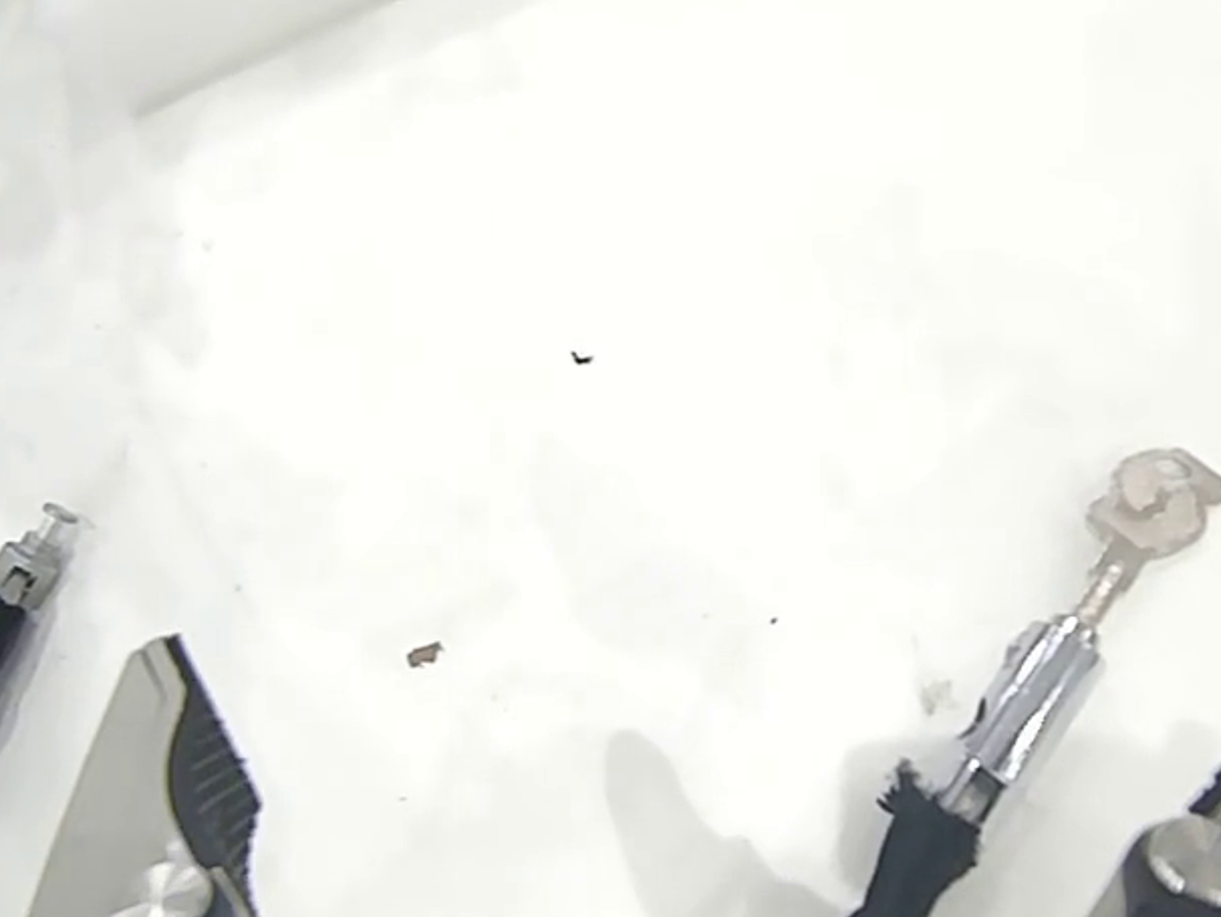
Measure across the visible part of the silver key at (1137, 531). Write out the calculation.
Real size ≈ 4.7 cm
Edge pixels: (1079, 618), (1189, 456)
Size in the image = √((1189 - 1079)² + (618 - 456)²) = 196 px
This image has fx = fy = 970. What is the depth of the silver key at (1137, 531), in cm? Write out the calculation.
Distance from the camera = focal length × real size / size in the image = 970 × 4.7 / 196 = 23.3 cm
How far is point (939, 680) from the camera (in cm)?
22.4
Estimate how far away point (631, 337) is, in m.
0.269
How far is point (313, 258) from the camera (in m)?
0.309
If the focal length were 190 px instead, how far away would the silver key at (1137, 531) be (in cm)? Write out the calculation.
Distance from the camera = focal length × real size / size in the image = 190 × 4.7 / 196 = 4.6 cm
